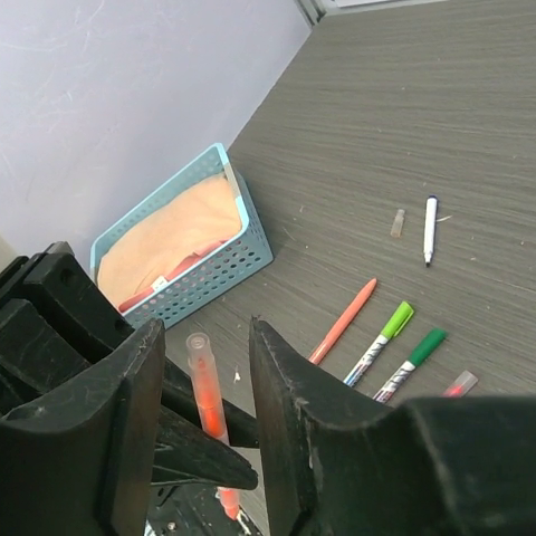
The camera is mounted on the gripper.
Pushing the dark-green-ended pen at <413, 360> leftward: does that bring it nearer the image centre?
yes

If you crop this photo from the bottom edge upward, is the light-green-capped pen at <383, 341> the last of the two to be cut away, compared with the white pen at <429, 228>?
no

Which way, right or left, is the wrong direction to pan the camera to centre the white pen at <429, 228>?
left

Which direction, right or left, would a camera pan that heads away from the dark-green-ended pen at <413, 360>?
left

If detections are sorted by top-left-origin y in descending order, which comes first, the dark-green-ended pen at <413, 360> or the white pen at <429, 228>?
the dark-green-ended pen

For a grab at the centre of this view, which way would the grab be too far relative to the light-green-capped pen at <383, 341>, right or left?
left

